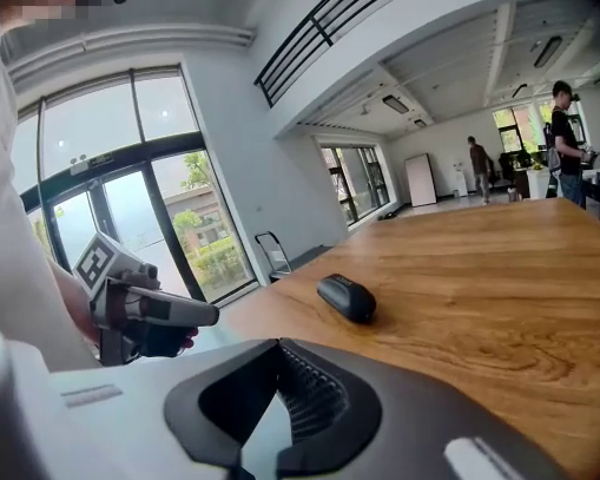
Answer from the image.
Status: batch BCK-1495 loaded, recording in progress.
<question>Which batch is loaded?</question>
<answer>BCK-1495</answer>
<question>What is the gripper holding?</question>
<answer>Nothing.</answer>
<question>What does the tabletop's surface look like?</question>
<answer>It is brown with a visible wood grain.</answer>
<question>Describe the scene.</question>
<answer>A wooden table with a dark, rounded object on it stands in a bright room with white walls and large windows. A hand-held device with a black and white square marker is on the left, and people are standing in the background on the right. A black railing runs along an upper level.</answer>
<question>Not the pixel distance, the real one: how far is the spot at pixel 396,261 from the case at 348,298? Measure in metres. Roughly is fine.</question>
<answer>About 0.2 m</answer>
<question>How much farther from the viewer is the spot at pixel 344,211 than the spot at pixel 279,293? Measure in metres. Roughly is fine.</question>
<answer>About 3.4 m</answer>
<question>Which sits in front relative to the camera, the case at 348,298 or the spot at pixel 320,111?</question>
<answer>The case at 348,298</answer>
